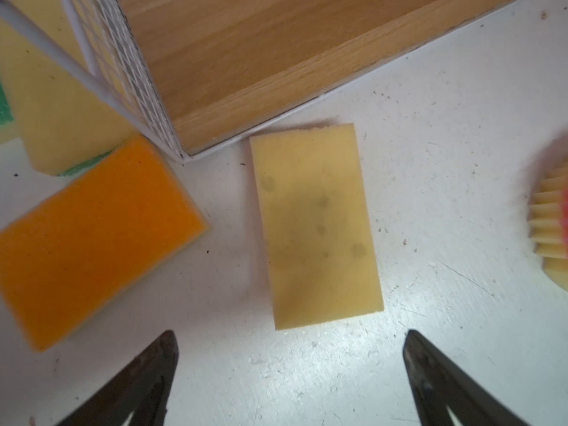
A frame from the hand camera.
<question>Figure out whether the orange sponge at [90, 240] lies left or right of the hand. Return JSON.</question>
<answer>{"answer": "left"}</answer>
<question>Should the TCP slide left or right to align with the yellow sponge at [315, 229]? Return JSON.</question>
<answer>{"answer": "right"}</answer>
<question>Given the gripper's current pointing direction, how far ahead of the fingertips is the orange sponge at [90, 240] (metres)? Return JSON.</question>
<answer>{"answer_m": 0.063}</answer>
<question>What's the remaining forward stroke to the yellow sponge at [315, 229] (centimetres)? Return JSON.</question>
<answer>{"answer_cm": 7.2}</answer>
